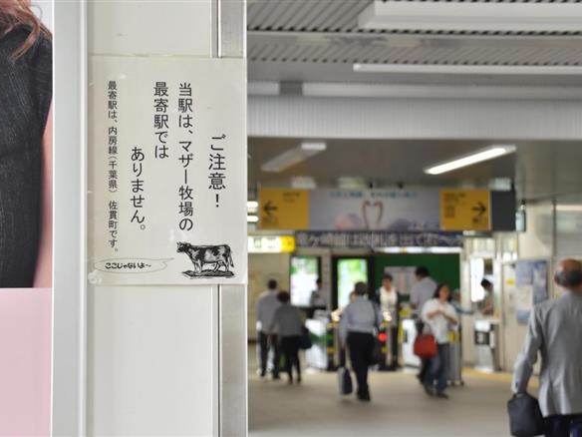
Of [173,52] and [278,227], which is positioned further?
[278,227]

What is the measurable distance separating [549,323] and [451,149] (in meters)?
5.59

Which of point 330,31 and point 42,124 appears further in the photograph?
point 330,31

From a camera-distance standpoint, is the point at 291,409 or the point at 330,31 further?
the point at 291,409

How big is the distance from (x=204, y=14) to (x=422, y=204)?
1237 centimetres

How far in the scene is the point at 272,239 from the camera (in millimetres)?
24250

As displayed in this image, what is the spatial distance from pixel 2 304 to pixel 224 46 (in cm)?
86

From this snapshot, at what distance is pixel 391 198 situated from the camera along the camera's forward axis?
575 inches

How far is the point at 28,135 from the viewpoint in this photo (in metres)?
2.49

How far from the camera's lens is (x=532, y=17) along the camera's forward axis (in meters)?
6.58

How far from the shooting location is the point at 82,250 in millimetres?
2395

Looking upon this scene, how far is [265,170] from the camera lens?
1253 centimetres

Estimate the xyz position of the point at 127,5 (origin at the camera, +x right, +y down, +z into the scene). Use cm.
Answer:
(-42, -55, 248)

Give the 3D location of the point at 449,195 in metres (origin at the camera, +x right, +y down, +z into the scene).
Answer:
(2.45, -0.36, 14.87)

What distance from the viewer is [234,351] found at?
2422 mm

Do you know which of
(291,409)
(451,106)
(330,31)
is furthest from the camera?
(291,409)

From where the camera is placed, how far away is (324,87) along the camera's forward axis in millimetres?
8992

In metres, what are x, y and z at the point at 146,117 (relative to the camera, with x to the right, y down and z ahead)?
(-0.37, -0.26, 2.47)

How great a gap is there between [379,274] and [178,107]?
879 inches

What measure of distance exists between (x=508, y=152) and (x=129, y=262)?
29.7 ft

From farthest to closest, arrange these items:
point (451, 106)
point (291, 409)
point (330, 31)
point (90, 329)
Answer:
point (291, 409) > point (451, 106) > point (330, 31) > point (90, 329)

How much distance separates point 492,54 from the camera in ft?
25.7

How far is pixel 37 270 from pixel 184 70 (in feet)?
2.08
